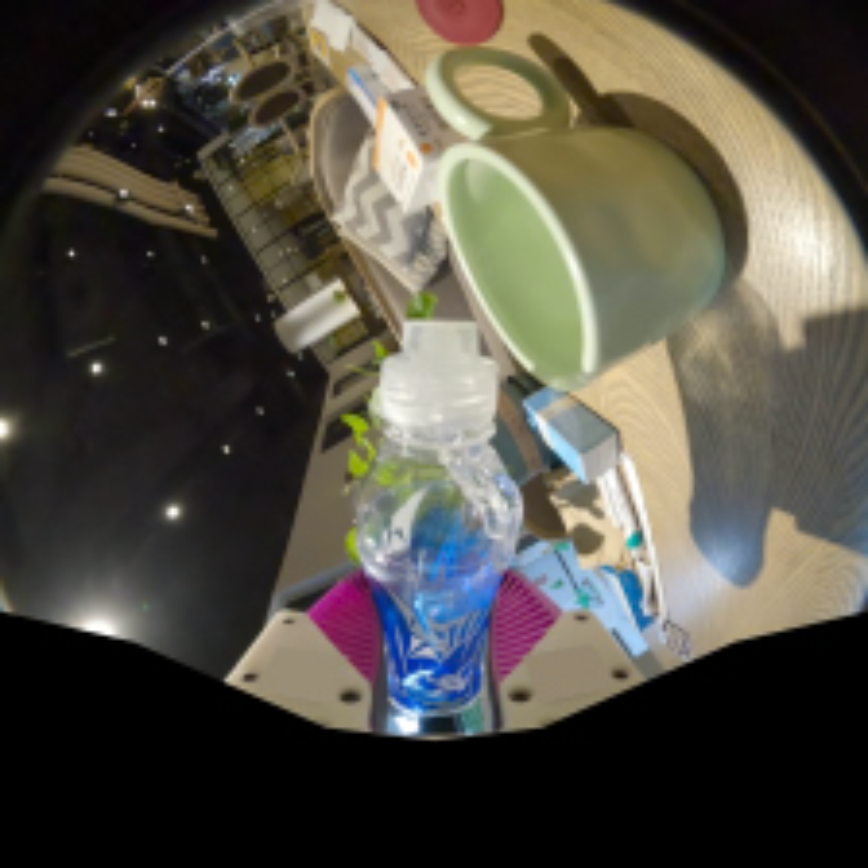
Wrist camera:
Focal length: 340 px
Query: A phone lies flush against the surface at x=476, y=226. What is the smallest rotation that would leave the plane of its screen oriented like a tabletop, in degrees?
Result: 81
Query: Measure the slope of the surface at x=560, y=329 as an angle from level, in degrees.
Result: 83
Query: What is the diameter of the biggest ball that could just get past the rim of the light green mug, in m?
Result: 0.10
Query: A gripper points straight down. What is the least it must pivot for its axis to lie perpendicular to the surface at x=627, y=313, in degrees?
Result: 88
